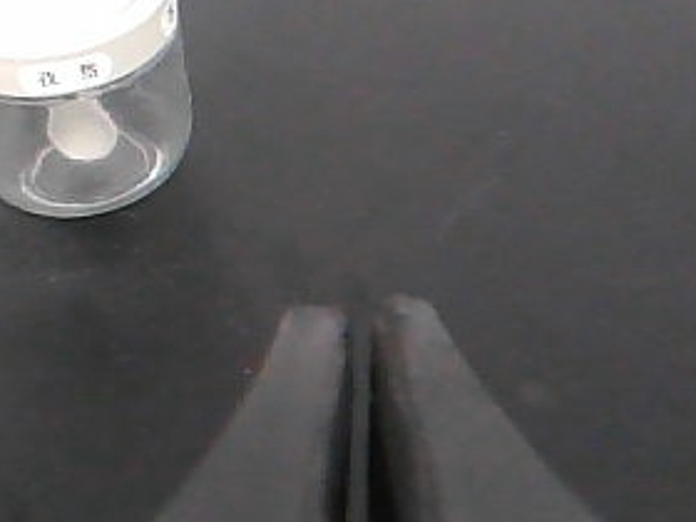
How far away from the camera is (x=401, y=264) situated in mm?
428

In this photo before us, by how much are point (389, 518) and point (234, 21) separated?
455mm

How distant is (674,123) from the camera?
0.475 metres

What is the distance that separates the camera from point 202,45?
1.698ft

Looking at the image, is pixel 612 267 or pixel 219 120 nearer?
pixel 612 267

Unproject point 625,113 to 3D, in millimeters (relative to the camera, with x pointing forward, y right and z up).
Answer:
(480, 110, 58)

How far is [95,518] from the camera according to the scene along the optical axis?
362 millimetres

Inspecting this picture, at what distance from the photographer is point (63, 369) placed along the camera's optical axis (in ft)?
1.312

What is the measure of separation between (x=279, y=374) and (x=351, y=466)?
11 mm

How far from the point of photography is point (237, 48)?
1.691 feet

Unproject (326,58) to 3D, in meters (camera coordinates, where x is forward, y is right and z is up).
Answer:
(0.510, -0.009, 0.085)

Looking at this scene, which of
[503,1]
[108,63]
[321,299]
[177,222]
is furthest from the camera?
[503,1]

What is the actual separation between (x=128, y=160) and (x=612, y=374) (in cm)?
17.7

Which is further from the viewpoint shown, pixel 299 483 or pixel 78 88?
pixel 78 88

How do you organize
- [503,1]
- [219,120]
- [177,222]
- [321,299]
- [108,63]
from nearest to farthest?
[108,63]
[321,299]
[177,222]
[219,120]
[503,1]

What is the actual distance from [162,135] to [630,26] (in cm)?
21.4

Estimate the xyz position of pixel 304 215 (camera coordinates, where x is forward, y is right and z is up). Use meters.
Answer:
(0.445, -0.016, 0.017)

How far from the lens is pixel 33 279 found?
1.398 feet

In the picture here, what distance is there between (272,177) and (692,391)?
168 millimetres

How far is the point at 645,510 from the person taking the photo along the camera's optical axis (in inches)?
14.17

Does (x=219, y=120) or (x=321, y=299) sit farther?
(x=219, y=120)

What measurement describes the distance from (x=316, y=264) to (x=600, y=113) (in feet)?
0.447

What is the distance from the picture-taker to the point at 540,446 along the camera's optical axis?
0.375 metres
